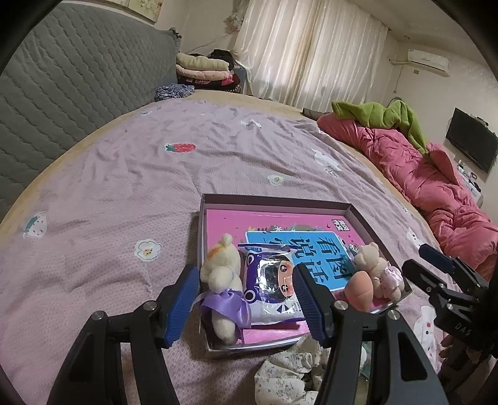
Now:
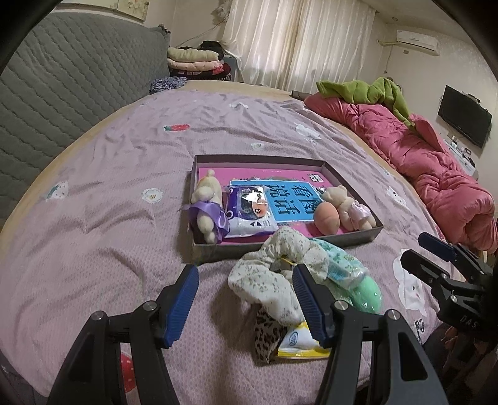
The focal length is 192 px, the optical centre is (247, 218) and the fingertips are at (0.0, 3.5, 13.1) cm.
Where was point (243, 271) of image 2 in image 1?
[273, 386]
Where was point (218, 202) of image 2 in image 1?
[238, 286]
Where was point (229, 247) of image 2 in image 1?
[252, 349]
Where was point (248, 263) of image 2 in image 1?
[278, 372]
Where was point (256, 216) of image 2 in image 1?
[282, 295]
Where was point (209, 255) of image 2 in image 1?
[227, 354]
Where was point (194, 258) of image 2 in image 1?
[207, 356]
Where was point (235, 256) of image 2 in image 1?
[258, 353]
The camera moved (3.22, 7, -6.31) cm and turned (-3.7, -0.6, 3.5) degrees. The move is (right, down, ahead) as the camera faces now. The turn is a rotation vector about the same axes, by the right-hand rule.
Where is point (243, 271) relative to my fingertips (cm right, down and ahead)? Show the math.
Same point in image 1: (273, 386)
Lens distortion: too large to triangulate
Estimated depth ≈ 17.2 cm
Right of the camera ≈ -0.4 cm
Down from the camera ≈ 4.9 cm
Offset = (right, down, depth) - fingertips = (-0.4, 4.9, 17.2) - (0.0, 3.5, 13.1) = (-0.4, 1.4, 4.1) cm
Between the fingers? no
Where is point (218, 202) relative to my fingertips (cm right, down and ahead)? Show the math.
Same point in image 1: (238, 286)
Lens distortion: small
Without the rotation = (238, 286) rotated by (3.7, 0.6, -3.5) degrees = (244, 273)
Disparity in y = 273 - 202 = 71 px
Pixels from centre = 273 - 218 = 55 px
Depth = (focal length * move down - pixels from centre * move ahead) / disparity = (192 * 7 - 55 * (-6.31)) / 71 = (1344 - (-347.05)) / 71 = 1691.05 / 71 = 23.8 cm
Right of the camera = (x - centre x) * depth / focal length = (218 - 247) * 23.8 / 192 = -3.6 cm
Down from the camera = (y - centre y) * depth / focal length = (202 - 218) * 23.8 / 192 = -2.0 cm
Offset = (right, down, depth) - fingertips = (-3.6, -2.0, 23.8) - (0.0, 3.5, 13.1) = (-3.6, -5.5, 10.7) cm
Between the fingers? no
